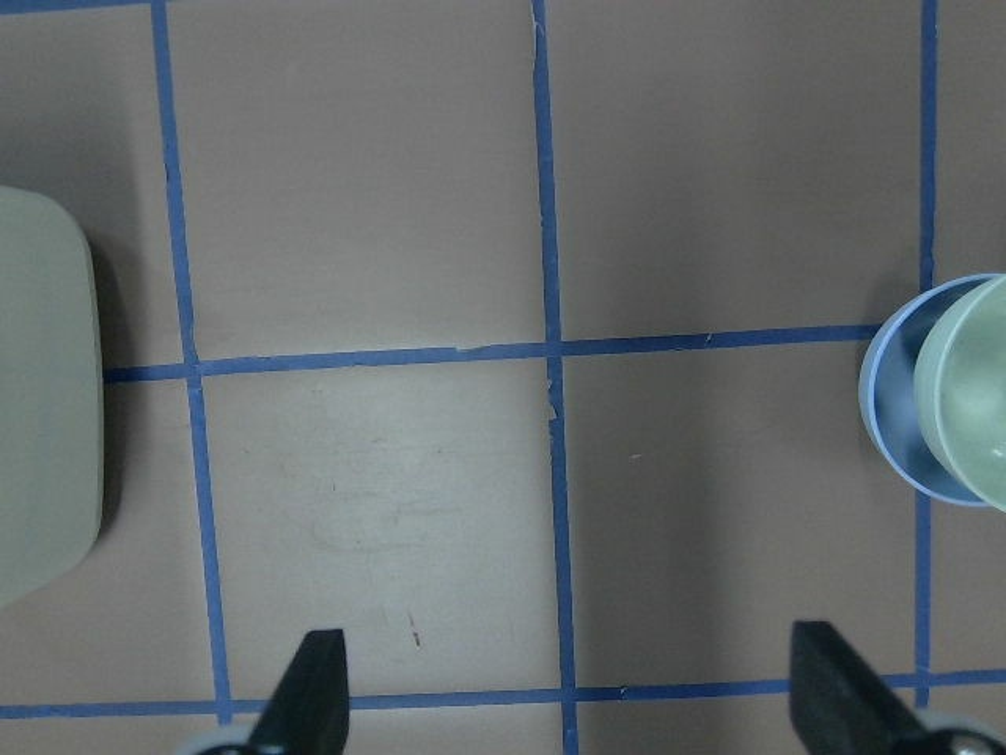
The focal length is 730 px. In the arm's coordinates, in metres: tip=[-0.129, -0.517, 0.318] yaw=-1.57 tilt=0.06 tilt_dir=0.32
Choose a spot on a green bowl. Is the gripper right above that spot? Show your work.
Green bowl: at (962, 357)
Going straight down, the gripper lands at: (539, 439)
Error right in the image ≈ 0.268 m
Error up in the image ≈ 0.050 m
Image right, in the arm's axes = (cos(yaw), sin(yaw)) = (cos(-1.57), sin(-1.57)) = (0.001, -1.000)
Image up, in the arm's axes = (-sin(yaw), cos(yaw)) = (1.000, 0.001)
Move = error right · image right + error up · image up = 0.268 · (0.001, -1.000) + 0.050 · (1.000, 0.001) = (0.050, -0.268) m
New position = tip + move = (-0.129, -0.517) + (0.050, -0.268) = (-0.079, -0.785) m
Length of the move = √(0.050² + (-0.268)²) = 0.273 m
Lined up (within 0.02 m)? 0.273 ≥ 0.02, so no
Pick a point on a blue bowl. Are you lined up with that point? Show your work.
Blue bowl: at (885, 376)
Going straight down, the gripper lands at: (539, 439)
Error right in the image ≈ 0.211 m
Error up in the image ≈ 0.040 m
Image right, in the arm's axes = (cos(yaw), sin(yaw)) = (cos(-1.57), sin(-1.57)) = (0.001, -1.000)
Image up, in the arm's axes = (-sin(yaw), cos(yaw)) = (1.000, 0.001)
Move = error right · image right + error up · image up = 0.211 · (0.001, -1.000) + 0.040 · (1.000, 0.001) = (0.040, -0.211) m
New position = tip + move = (-0.129, -0.517) + (0.040, -0.211) = (-0.089, -0.728) m
Length of the move = √(0.040² + (-0.211)²) = 0.215 m
Lined up (within 0.02 m)? 0.215 ≥ 0.02, so no
